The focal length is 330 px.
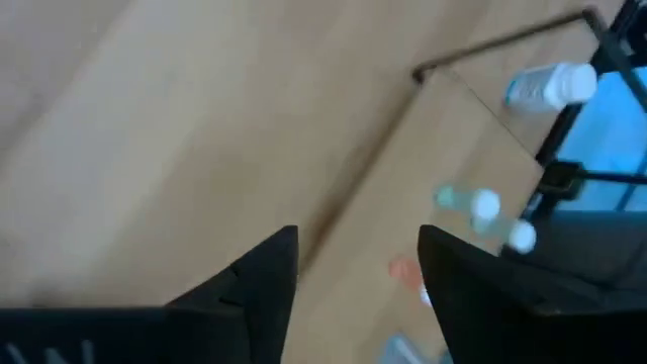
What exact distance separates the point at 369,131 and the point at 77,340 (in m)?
0.34

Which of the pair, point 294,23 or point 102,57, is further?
point 294,23

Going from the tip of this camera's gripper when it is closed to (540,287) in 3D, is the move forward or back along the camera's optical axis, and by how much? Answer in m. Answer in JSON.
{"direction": "back", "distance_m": 0.044}

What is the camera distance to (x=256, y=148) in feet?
1.04

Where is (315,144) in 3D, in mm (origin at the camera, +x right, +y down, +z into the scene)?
(-11, -42, 338)

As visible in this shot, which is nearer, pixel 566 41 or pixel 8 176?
pixel 8 176

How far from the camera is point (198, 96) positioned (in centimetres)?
29.2

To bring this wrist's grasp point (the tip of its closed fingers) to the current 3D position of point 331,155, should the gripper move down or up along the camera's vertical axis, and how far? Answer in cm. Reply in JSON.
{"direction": "up", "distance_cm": 5.1}

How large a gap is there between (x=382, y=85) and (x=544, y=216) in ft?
0.90

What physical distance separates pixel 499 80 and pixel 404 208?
0.750 feet

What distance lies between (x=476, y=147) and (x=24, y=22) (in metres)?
0.41

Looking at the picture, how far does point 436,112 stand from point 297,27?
0.16m

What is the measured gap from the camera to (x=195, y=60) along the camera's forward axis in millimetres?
287

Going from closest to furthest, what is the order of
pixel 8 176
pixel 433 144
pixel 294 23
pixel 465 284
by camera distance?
pixel 465 284, pixel 8 176, pixel 294 23, pixel 433 144

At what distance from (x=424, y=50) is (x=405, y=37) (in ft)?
0.09

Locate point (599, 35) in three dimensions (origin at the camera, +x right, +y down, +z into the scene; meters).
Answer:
(0.177, -0.097, 0.210)

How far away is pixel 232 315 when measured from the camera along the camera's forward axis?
53 mm

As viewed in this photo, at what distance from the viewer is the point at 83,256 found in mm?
275

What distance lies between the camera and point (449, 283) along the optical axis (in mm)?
78

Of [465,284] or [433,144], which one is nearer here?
[465,284]

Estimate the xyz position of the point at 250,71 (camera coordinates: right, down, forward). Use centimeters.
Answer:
(-7.1, -10.7, 30.5)

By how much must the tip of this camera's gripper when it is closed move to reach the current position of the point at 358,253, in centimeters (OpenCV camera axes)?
(2.1, 4.8, 21.1)

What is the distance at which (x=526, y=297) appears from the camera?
0.200 feet

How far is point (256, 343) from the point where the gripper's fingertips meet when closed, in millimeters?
53

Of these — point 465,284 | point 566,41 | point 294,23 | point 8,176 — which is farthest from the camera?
point 566,41

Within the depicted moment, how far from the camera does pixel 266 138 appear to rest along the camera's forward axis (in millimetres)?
319

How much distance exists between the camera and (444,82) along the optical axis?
0.33 metres
